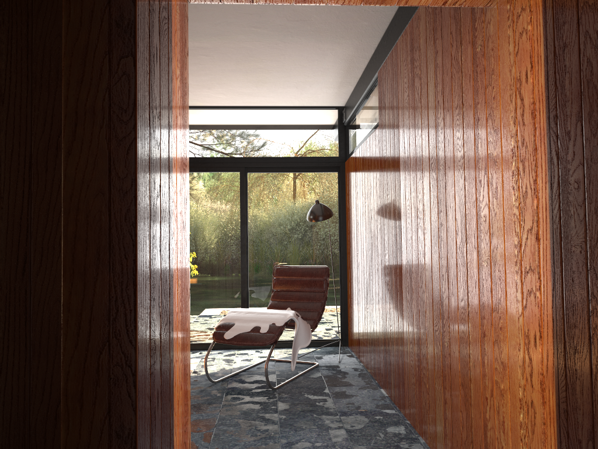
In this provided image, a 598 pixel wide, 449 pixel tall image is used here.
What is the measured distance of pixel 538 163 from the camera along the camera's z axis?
1610 mm

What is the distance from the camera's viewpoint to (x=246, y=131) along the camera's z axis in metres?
5.55

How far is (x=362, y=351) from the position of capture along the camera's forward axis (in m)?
4.69

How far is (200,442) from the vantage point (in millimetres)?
2867

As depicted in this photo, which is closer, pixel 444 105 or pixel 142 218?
pixel 142 218

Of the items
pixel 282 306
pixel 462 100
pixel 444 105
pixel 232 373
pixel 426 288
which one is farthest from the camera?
pixel 282 306

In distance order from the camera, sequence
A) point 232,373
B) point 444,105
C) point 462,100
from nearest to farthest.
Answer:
point 462,100
point 444,105
point 232,373

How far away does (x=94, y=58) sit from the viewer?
1.08 meters

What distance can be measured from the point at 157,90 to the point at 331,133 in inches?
174

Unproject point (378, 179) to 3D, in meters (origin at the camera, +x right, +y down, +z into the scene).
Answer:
(0.60, -0.34, 3.92)

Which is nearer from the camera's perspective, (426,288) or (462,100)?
(462,100)

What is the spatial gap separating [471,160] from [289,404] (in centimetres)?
217

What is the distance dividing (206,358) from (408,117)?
2.33 meters

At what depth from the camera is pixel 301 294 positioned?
4.91 meters

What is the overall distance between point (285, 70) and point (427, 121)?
2.04 metres

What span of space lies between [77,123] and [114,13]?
0.24 metres

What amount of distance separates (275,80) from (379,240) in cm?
184

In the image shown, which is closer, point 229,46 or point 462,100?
point 462,100

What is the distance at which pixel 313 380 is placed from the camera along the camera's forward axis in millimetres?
4131

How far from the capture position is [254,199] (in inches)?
219

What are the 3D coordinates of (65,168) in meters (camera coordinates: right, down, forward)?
(-0.48, -0.12, 1.07)

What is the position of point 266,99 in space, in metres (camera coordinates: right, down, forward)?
(-0.33, -1.28, 5.32)

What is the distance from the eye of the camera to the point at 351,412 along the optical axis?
3339 millimetres
